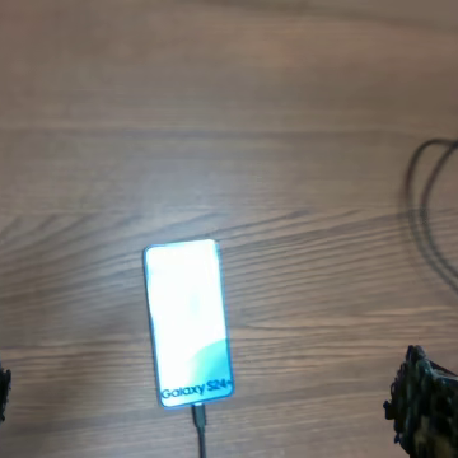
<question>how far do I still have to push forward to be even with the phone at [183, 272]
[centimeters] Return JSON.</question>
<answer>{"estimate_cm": 28.5}</answer>
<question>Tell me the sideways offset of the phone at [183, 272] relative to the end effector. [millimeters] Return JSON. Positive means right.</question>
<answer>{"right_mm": -22}</answer>
